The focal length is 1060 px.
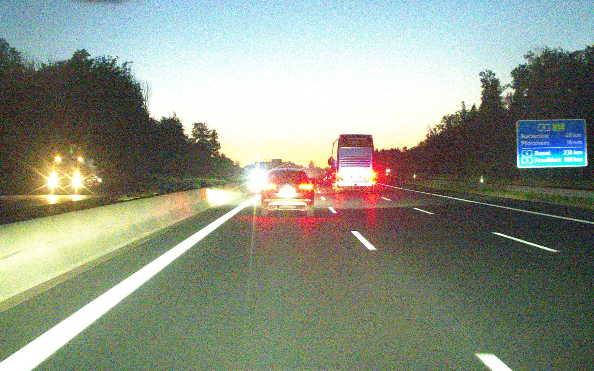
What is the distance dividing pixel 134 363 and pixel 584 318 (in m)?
5.28

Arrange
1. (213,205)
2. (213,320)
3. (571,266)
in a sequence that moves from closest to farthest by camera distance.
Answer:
(213,320) < (571,266) < (213,205)

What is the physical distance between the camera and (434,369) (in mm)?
8309

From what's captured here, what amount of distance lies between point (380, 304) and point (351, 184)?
5885 centimetres

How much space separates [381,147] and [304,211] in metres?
38.7

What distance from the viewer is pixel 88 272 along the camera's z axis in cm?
1577

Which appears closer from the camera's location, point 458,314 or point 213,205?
point 458,314

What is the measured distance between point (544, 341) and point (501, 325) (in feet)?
3.31

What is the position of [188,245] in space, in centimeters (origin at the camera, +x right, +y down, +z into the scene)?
(-215, 127, 2147)

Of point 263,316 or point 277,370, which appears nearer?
point 277,370

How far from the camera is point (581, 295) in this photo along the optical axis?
13507mm

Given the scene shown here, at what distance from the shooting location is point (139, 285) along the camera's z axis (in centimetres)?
1411

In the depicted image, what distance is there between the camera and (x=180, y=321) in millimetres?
10758

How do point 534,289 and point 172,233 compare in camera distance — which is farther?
point 172,233

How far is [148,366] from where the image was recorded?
27.6 ft

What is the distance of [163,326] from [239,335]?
847 millimetres

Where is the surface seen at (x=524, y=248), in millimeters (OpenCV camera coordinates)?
(4698, 1360, 21693)

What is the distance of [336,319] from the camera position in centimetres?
1118

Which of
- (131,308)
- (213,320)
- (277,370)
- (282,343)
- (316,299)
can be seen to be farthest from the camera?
(316,299)

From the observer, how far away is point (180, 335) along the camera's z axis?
994 centimetres

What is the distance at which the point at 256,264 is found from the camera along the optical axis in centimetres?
1755

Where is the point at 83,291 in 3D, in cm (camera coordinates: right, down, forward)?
(-265, 137, 1331)

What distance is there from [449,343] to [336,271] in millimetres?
6855
